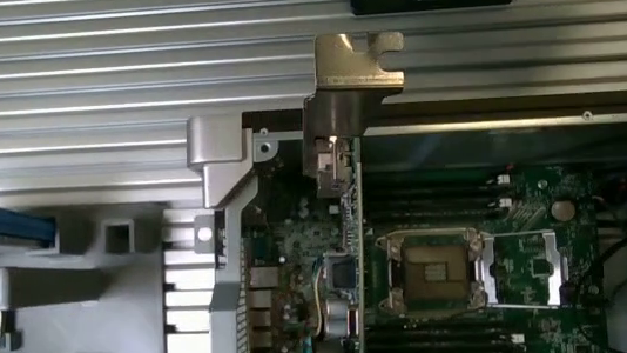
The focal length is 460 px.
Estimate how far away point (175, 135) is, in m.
0.462
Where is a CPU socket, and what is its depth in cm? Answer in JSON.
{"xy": [432, 262], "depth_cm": 40.8}
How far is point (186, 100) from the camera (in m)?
0.464
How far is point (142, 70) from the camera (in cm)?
47.1
